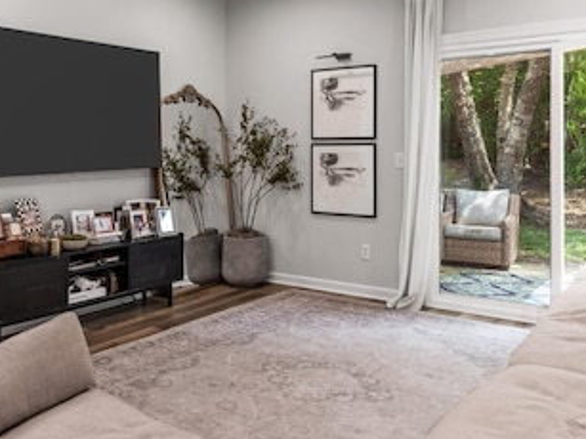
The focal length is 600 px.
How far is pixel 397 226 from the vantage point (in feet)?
16.0

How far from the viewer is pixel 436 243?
15.3ft

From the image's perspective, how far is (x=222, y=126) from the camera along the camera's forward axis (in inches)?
213

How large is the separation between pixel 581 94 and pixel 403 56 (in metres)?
1.30

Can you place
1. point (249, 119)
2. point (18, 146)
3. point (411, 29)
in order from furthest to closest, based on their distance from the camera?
point (249, 119), point (411, 29), point (18, 146)

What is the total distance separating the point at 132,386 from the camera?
3109 millimetres

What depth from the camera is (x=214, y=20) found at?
539 centimetres

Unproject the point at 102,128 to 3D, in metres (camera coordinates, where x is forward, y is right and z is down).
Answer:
(4.26, -1.40, -0.67)

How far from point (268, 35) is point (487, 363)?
130 inches

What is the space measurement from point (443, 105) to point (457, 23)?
0.62m

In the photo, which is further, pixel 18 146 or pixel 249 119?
pixel 249 119

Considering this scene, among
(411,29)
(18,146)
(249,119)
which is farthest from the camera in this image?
(249,119)

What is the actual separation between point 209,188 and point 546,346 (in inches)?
143

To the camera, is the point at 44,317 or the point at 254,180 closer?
the point at 44,317

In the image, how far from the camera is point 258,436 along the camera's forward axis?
2.63 m

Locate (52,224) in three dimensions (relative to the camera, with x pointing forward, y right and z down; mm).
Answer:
(4021, -1643, 24)

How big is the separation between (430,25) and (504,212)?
1.49 m

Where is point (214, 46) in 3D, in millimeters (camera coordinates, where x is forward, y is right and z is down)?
(5412, -737, -1624)

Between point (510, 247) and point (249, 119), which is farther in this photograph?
point (249, 119)

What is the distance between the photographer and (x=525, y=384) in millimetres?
1961

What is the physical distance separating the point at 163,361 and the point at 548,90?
312 centimetres

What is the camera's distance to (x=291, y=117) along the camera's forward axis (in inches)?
207

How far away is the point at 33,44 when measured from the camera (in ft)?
12.2
